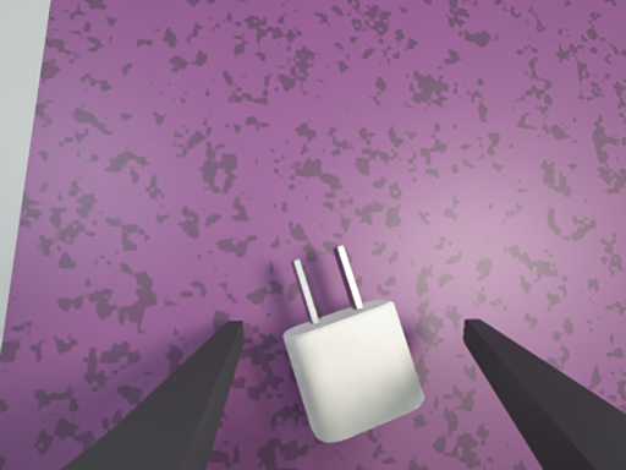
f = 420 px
TCP approach distance pixel (433, 26): 5.2 centimeters
claw tip to the charger distance: 1.4 centimeters
L/R offset from the jaws to pixel (433, 26): 3.0 centimeters right
hand lateral shift for pixel (301, 118): 1.5 centimeters left
gap fingertips pixel (9, 20): 13.1 centimeters
